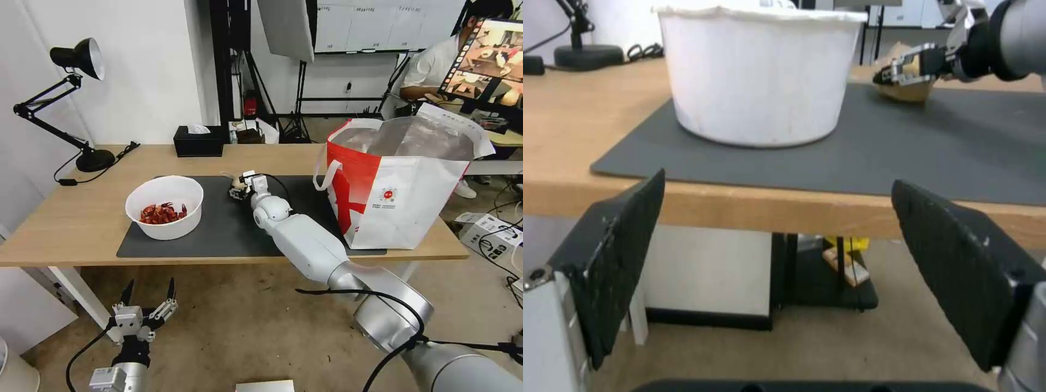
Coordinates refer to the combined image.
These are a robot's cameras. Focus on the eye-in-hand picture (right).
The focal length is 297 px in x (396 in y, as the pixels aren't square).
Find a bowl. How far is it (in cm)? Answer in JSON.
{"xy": [755, 72], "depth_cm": 26.6}
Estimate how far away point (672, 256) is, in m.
1.085
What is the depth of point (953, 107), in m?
0.470
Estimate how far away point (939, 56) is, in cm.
40.5
